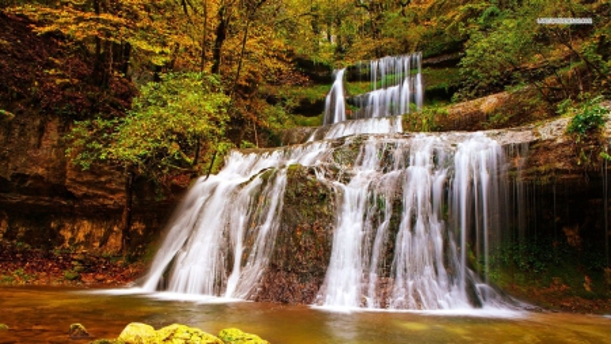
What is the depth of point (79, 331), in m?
4.078
